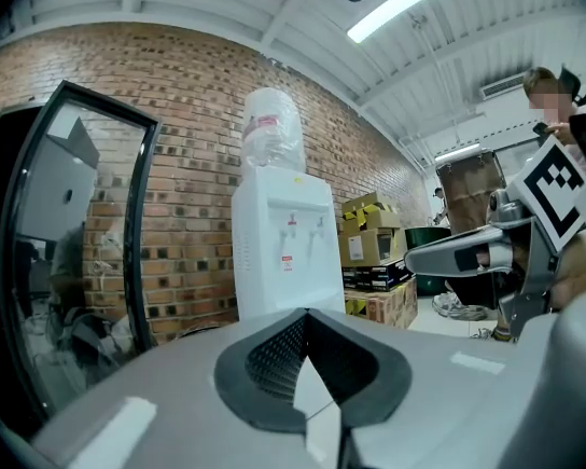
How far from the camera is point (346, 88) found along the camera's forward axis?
1.99 m

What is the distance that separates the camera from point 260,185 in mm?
416

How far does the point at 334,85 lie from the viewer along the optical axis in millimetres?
1812

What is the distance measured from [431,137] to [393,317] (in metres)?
4.64

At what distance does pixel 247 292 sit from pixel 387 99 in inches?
142.22

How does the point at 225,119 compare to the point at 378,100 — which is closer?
the point at 225,119

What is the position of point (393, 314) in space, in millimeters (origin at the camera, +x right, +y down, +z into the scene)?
(540, 441, 741)

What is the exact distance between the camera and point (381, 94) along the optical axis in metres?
1.86

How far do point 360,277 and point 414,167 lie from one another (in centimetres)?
448.0

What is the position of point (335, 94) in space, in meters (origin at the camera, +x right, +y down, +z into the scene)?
(0.536, -1.853, 1.678)

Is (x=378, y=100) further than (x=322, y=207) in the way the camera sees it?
Yes

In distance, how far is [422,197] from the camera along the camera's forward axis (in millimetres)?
3529

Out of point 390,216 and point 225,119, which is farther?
point 390,216

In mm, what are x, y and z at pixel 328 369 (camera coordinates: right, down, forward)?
(20, 82, 81)

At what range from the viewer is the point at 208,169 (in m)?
0.74

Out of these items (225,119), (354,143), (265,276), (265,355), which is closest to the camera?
(265,355)

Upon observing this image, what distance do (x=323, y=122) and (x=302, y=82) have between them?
1.828ft

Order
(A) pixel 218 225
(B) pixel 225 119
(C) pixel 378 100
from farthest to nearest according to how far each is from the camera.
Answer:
(C) pixel 378 100 > (B) pixel 225 119 > (A) pixel 218 225

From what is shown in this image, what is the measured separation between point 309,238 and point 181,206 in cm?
58.4

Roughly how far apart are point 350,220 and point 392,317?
2.137 ft

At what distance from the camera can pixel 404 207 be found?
2.35 meters

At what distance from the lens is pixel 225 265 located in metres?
0.73

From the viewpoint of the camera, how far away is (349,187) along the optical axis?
1.42 meters
